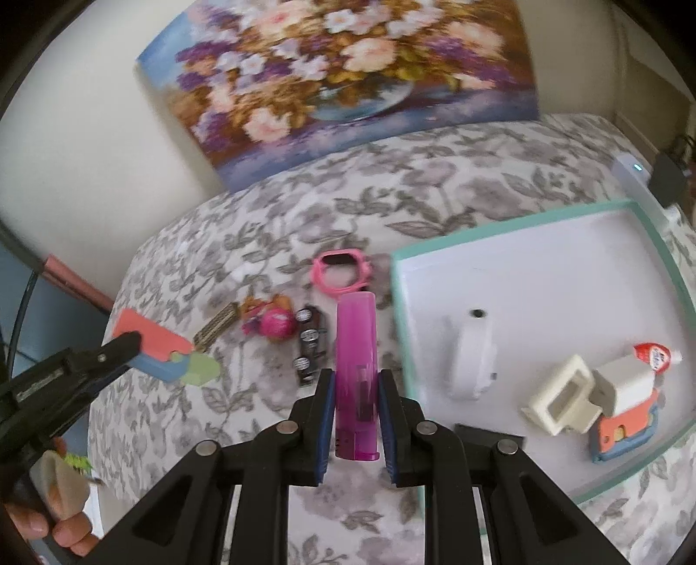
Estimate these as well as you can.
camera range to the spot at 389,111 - 32.4 centimeters.
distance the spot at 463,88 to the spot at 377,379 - 41.0 centimeters.
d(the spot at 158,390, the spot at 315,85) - 52.4 centimeters.
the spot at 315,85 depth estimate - 29.6 centimeters.
